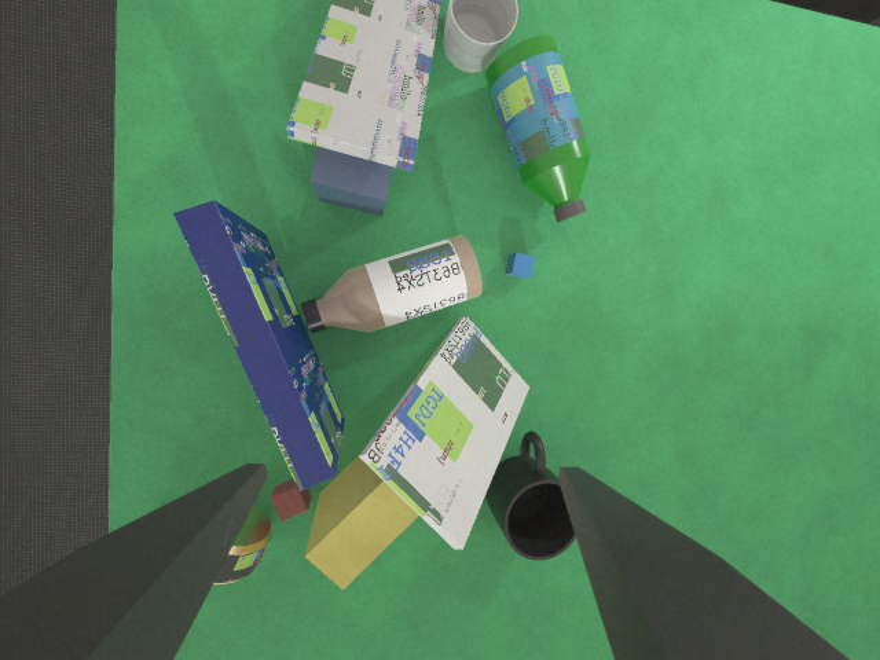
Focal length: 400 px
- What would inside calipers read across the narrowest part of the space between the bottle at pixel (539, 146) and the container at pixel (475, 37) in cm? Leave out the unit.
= 1.2
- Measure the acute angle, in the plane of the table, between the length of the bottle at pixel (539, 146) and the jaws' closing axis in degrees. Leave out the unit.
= 68
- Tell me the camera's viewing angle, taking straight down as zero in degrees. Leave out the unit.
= 11
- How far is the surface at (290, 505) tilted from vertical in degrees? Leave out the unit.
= 90
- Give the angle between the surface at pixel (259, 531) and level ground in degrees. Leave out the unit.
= 90
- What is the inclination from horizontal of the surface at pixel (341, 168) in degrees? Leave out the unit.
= 0
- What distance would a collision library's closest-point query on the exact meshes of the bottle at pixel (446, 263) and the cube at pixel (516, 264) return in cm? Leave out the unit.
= 4.4
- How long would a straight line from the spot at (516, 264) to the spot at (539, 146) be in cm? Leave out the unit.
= 11.1
